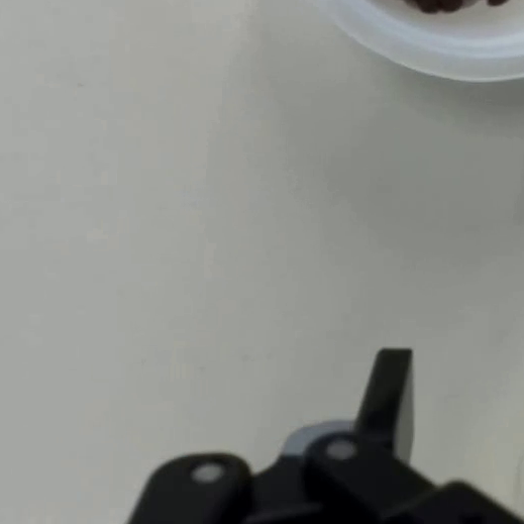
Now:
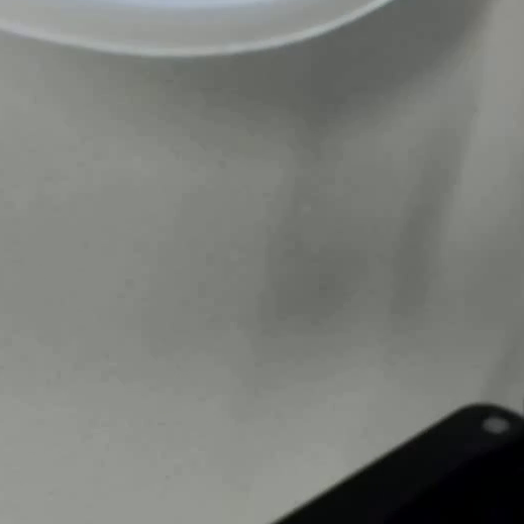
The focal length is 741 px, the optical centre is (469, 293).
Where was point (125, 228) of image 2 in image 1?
[428, 163]
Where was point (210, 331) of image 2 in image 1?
[462, 228]
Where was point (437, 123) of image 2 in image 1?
out of view
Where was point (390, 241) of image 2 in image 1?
out of view
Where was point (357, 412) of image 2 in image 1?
out of view
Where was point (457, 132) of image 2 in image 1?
out of view
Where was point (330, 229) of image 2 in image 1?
out of view
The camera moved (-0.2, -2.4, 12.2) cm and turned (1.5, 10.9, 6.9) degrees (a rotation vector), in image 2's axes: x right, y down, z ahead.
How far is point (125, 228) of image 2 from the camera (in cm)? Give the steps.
Same point in image 1: (428, 163)
Lens distortion: small
With the camera's turn undone = (428, 163) rotated by (-1.5, -10.9, -6.9) degrees = (269, 194)
Shift in x = 269 - 125 = 144 px
Pixels from centre = 269 - 469 = -200 px
Depth = (focal length * move right - pixels from centre * move ahead) / shift = (741 * (-0.2) - (-200) * 12.2) / 144 = (-148.2 - (-2440)) / 144 = 2291.8 / 144 = 15.9 cm
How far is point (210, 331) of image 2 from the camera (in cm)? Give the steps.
Same point in image 1: (462, 228)
Lens distortion: small
With the camera's turn undone = (462, 228) rotated by (-1.5, -10.9, -6.9) degrees = (313, 256)
Shift in x = 313 - 210 = 103 px
Pixels from centre = 313 - 469 = -156 px
Depth = (focal length * move right - pixels from centre * move ahead) / shift = (741 * (-0.2) - (-156) * 12.2) / 103 = (-148.2 - (-1903.2)) / 103 = 1755 / 103 = 17.0 cm
